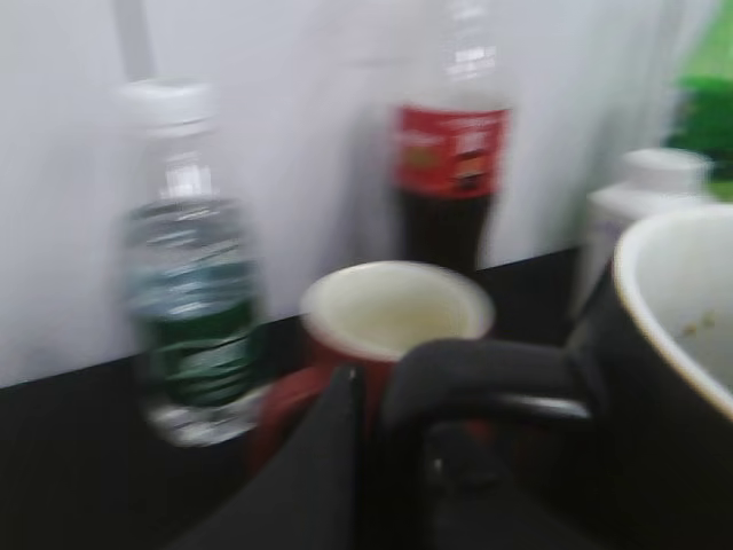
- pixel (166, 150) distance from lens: 24.3 cm.
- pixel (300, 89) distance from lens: 33.5 cm.
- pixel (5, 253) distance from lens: 29.6 cm.
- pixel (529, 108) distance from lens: 42.6 cm.
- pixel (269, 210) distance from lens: 35.6 cm.
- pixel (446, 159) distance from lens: 30.0 cm.
